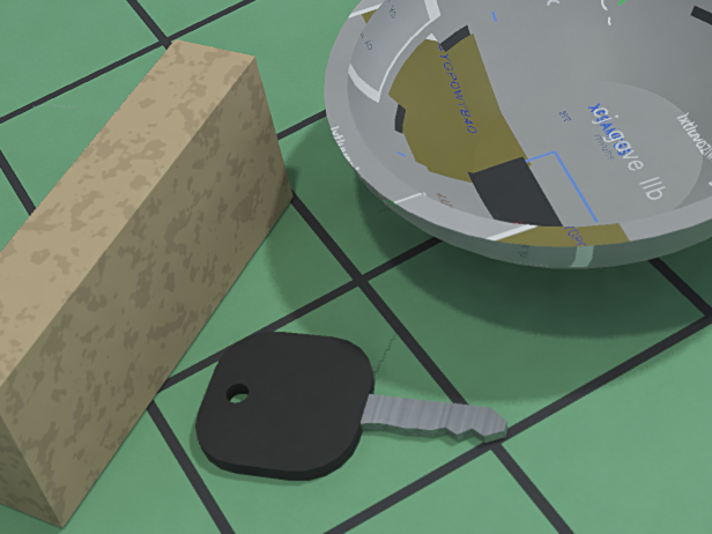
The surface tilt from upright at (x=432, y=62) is 42 deg.
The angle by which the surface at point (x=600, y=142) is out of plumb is 90 deg.
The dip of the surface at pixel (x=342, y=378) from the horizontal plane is 0 deg.
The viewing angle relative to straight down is 43 deg.
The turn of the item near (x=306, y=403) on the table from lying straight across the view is 14 deg.
